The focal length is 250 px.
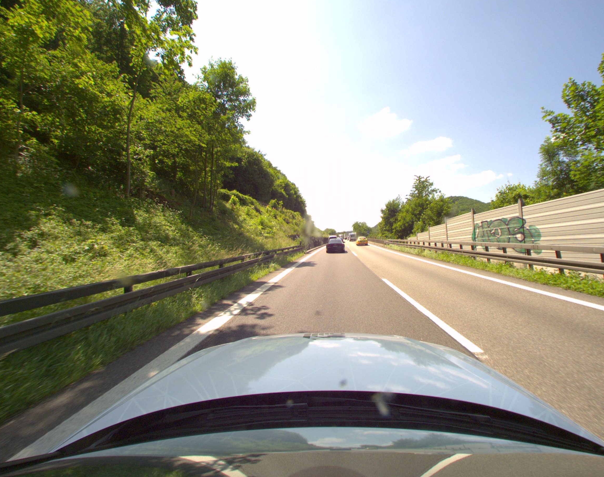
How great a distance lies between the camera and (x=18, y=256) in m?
7.88

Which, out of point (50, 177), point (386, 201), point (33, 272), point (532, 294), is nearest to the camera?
point (532, 294)

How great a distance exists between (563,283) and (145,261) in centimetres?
1372

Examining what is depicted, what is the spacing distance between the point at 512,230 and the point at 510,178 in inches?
592

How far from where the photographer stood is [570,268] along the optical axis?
281 inches

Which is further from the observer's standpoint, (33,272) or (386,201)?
(386,201)

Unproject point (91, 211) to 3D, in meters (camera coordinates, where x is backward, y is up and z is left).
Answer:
(-12.25, 1.22, 9.46)

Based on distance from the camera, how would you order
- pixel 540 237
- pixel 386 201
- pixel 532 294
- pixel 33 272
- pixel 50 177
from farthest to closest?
1. pixel 386 201
2. pixel 50 177
3. pixel 540 237
4. pixel 33 272
5. pixel 532 294

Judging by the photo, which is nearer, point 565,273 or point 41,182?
point 565,273

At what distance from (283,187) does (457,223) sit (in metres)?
64.2

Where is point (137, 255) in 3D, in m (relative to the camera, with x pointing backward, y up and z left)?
(-10.32, -0.63, 6.28)

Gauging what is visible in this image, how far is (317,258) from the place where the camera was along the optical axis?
1880 centimetres

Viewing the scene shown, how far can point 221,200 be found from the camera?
89.3 ft

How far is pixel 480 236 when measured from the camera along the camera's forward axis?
1448 centimetres

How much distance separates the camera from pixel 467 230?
15842 millimetres

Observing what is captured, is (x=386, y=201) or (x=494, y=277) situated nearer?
(x=494, y=277)

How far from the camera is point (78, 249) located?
877 cm

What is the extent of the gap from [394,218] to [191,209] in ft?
127

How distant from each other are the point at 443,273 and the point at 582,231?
15.7 ft

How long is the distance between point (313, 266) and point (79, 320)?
423 inches

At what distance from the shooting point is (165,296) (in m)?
5.39

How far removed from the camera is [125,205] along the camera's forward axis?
13.3 meters

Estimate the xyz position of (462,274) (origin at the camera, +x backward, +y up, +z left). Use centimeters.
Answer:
(-966, -140, -643)
